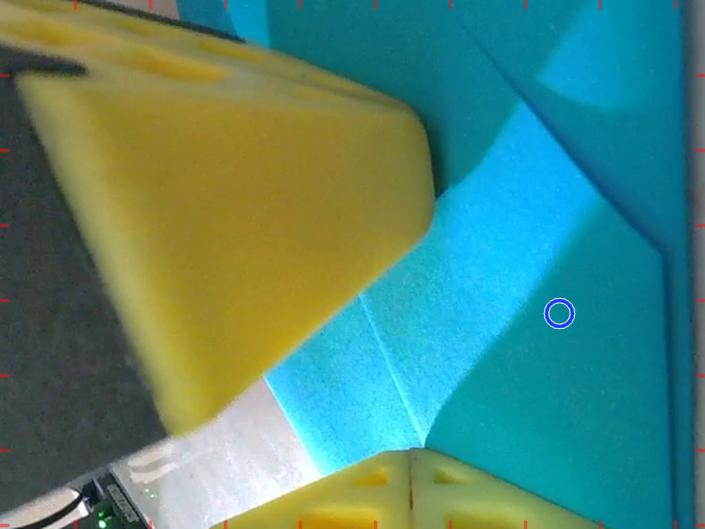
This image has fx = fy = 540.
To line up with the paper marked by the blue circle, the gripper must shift right.
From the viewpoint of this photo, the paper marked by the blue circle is 0.062 m away.
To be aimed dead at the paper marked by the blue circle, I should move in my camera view up.
